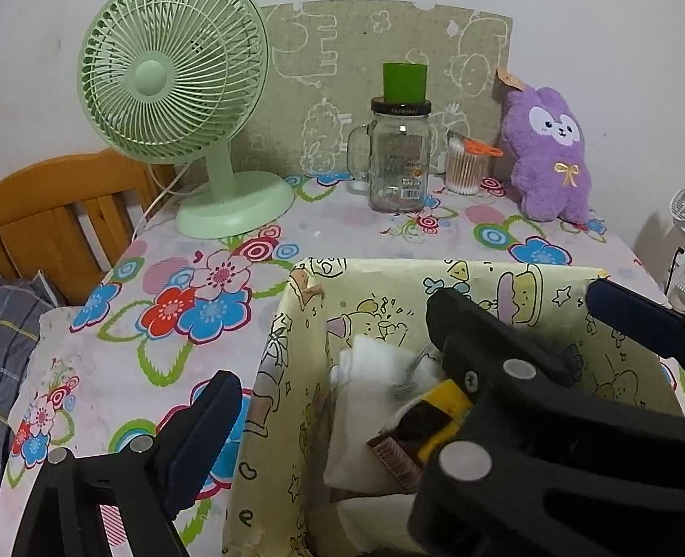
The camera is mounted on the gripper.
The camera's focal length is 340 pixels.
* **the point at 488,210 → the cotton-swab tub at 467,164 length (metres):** 0.07
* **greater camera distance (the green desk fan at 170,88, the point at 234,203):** point at 234,203
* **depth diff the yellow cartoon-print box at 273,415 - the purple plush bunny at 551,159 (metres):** -0.25
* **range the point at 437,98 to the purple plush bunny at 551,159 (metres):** 0.20
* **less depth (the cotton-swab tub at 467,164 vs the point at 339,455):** point at 339,455
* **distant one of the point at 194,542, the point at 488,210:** point at 488,210
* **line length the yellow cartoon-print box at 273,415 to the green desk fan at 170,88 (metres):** 0.29
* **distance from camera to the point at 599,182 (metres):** 0.50
